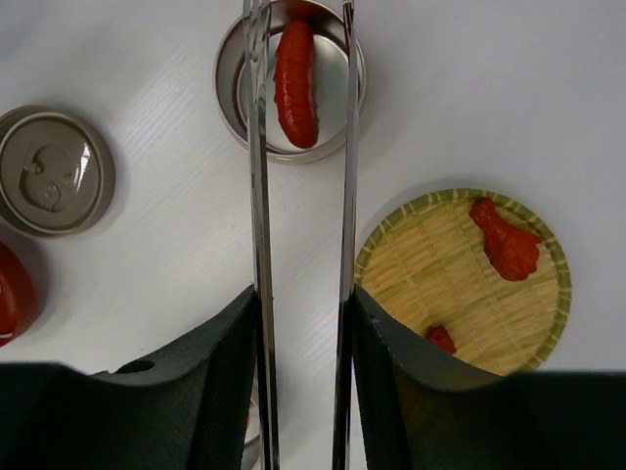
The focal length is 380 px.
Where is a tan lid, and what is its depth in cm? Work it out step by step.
Pixel: (57, 170)
Edges: (57, 111), (57, 235)
Size in the image = 235 - 111 = 124 px
Physical size ≈ 11.0 cm
Depth = focal length · physical size / size in the image = 380 · 11.0 / 124 = 33.7 cm
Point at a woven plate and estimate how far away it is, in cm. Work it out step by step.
Pixel: (423, 263)
Edges: (384, 219), (564, 324)
Size in the image = √((564 - 384)² + (324 - 219)²) = 208 px
Physical size ≈ 16.9 cm
Depth = focal length · physical size / size in the image = 380 · 16.9 / 208 = 30.9 cm
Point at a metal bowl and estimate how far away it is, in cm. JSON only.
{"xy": [331, 56], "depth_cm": 30.8}
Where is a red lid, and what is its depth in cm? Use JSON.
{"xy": [18, 298], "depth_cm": 32.8}
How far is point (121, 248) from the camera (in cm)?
35.1
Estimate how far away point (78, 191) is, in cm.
34.0
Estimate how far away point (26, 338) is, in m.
0.373
